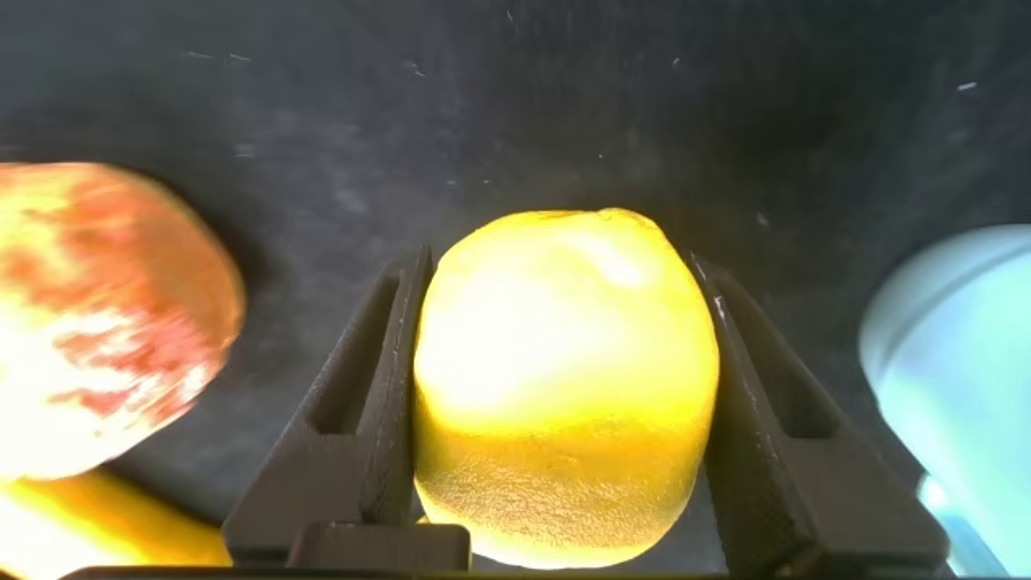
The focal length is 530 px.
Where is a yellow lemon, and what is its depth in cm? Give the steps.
Location: (567, 356)
Endpoints: (418, 389), (716, 389)
Span in the image = 716 - 418 = 298 px
Actual span ≈ 5.7 cm
Distance from the camera = focal length * actual span / span in the image = 530 * 5.7 / 298 = 10.1 cm
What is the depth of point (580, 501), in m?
0.10
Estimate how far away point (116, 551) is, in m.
0.18
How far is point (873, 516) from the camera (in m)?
0.07
